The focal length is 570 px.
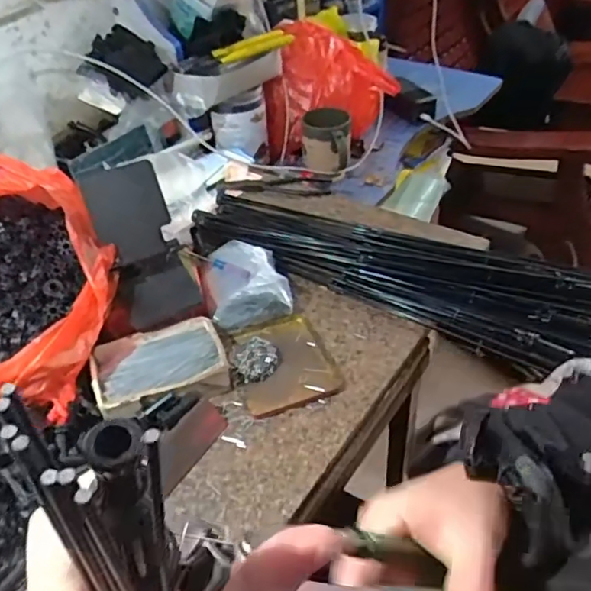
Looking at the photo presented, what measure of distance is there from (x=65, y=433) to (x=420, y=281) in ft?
1.320

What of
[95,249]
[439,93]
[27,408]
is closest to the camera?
[27,408]

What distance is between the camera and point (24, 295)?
1.896 ft

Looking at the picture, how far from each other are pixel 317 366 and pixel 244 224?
0.804 feet

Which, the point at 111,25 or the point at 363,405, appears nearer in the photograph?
the point at 363,405

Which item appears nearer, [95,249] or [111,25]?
[95,249]

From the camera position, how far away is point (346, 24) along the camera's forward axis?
1.158 m

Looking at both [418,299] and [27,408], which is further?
[418,299]

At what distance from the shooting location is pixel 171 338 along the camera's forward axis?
2.014 ft

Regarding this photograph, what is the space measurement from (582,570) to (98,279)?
0.473 metres

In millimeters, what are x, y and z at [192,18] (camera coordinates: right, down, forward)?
(-175, -467, 962)

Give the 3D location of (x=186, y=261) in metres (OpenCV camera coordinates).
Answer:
(-0.129, -0.040, 0.677)

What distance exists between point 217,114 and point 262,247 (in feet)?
1.104

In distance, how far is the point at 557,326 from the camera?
1.962ft

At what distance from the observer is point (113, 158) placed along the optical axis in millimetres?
859

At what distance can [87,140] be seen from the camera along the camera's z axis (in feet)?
3.015

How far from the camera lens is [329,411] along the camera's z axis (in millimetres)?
558

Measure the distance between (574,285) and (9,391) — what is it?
573 millimetres

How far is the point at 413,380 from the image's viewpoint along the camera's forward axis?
2.116 feet

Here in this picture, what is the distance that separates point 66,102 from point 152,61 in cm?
17.2

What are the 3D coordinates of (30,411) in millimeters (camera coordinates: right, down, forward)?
(-245, 107, 527)

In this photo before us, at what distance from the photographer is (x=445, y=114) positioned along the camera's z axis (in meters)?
1.154

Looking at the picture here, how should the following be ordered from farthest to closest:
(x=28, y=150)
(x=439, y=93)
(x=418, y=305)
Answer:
(x=439, y=93) → (x=28, y=150) → (x=418, y=305)
